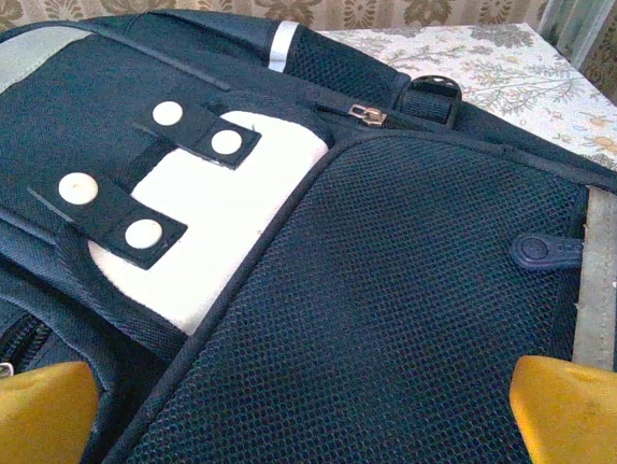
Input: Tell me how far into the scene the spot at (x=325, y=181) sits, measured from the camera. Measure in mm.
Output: About 170 millimeters from the camera.
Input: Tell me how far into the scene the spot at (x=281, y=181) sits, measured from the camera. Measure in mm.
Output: About 180 millimeters from the camera.
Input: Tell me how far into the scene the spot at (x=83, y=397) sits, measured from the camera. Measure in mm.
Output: About 89 millimeters from the camera.
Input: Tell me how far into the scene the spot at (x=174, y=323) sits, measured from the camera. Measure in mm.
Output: About 141 millimeters from the camera.
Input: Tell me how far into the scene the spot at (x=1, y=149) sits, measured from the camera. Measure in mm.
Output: About 174 millimeters from the camera.
